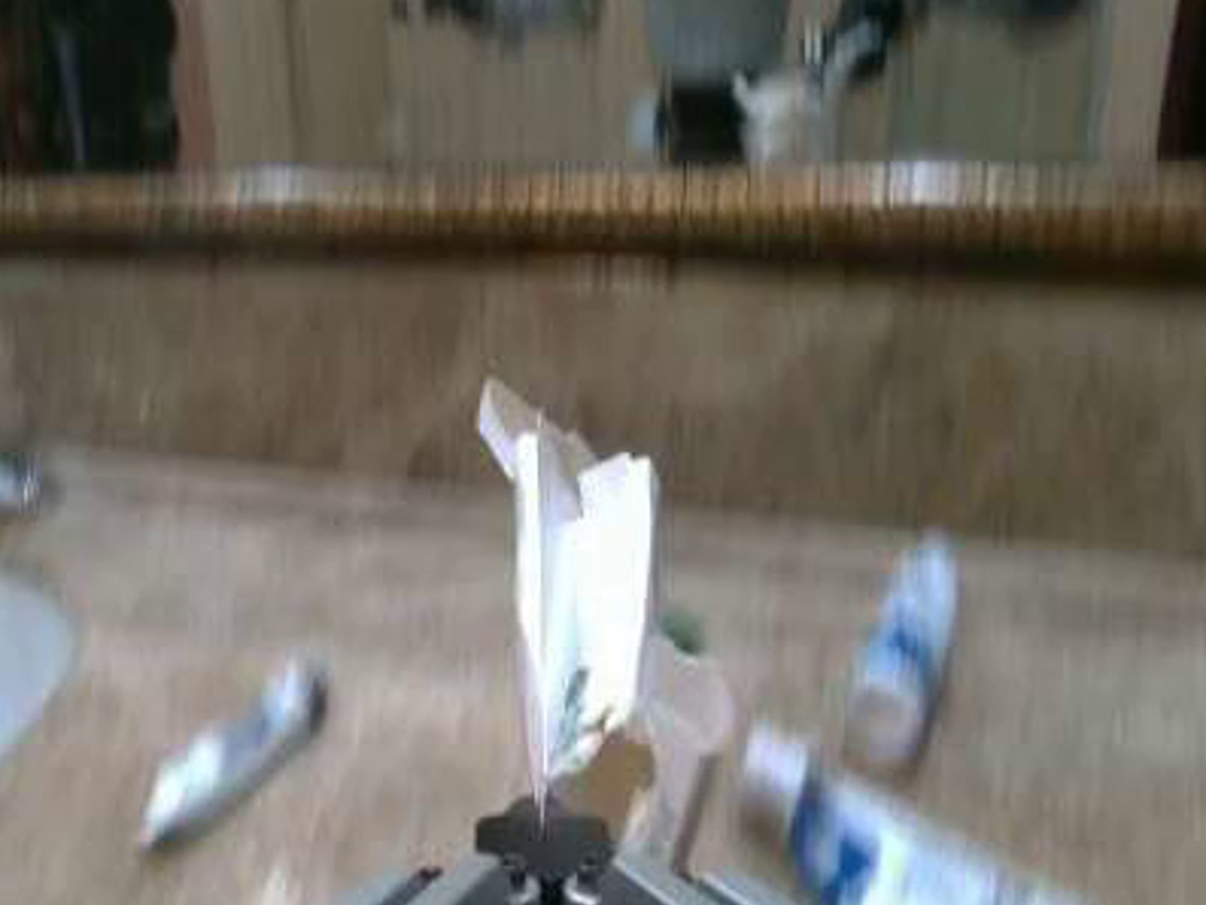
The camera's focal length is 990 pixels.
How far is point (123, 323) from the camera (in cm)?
80.5
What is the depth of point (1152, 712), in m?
0.50
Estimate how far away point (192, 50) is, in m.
2.06
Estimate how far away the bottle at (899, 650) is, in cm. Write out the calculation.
Real span: about 3.9 cm
Endpoints: (866, 642), (946, 662)
Span in the image = sqrt((946 - 866)^2 + (662 - 642)^2) = 82 px
Depth = focal length * real span / span in the image = 990 * 3.9 / 82 = 47.1 cm
